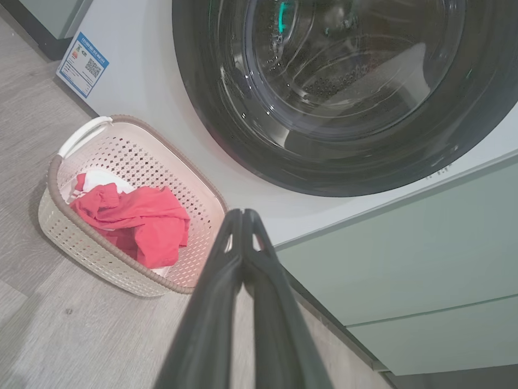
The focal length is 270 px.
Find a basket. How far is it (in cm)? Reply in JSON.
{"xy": [115, 145], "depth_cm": 50.4}
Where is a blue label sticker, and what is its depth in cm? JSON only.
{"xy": [84, 64], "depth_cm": 50.6}
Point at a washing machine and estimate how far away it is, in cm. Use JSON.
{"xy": [334, 100], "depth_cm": 47.2}
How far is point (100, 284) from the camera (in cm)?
47.1
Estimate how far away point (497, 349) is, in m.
0.806
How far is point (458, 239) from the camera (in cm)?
57.6
